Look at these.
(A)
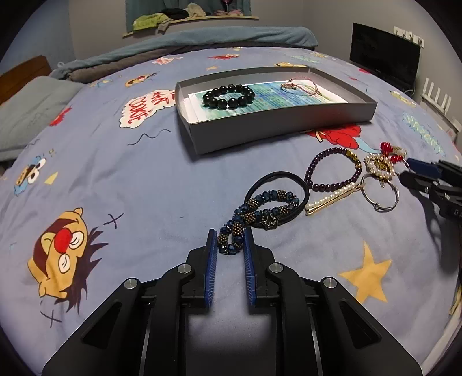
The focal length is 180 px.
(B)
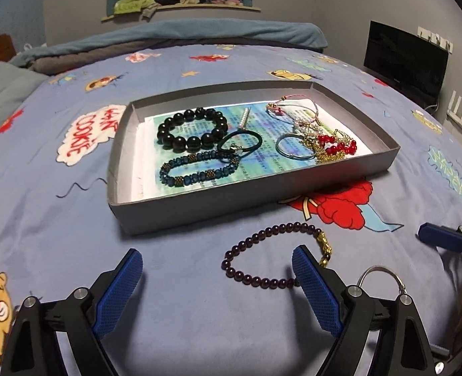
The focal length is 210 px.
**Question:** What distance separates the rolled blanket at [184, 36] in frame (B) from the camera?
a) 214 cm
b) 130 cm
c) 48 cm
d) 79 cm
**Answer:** d

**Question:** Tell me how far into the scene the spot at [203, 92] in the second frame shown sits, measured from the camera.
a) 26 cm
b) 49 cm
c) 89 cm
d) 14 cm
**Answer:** a

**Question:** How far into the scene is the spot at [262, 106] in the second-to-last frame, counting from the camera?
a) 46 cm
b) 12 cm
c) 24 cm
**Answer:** c

